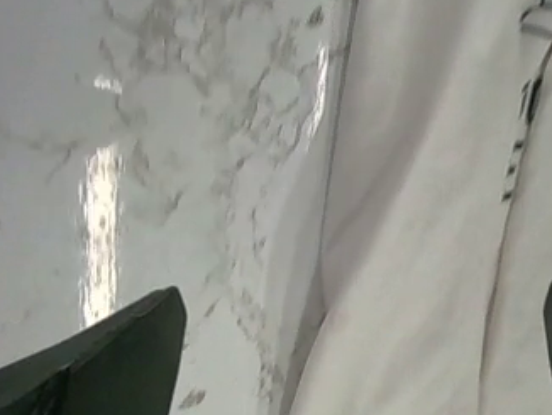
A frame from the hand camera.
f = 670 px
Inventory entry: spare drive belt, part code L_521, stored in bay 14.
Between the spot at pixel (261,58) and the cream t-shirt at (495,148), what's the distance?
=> 135 millimetres
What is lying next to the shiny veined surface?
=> A pale, creased piece of fabric.
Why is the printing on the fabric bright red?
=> It isn't red; it's dark, nearly black.
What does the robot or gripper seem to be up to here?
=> It seems to be handling a piece of fabric, perhaps to fold or pick it up.
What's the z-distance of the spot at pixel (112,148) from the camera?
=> 217 millimetres
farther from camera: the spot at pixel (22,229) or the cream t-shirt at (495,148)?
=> the cream t-shirt at (495,148)
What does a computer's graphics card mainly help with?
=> Drawing images on the screen.
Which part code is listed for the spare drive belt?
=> L_521
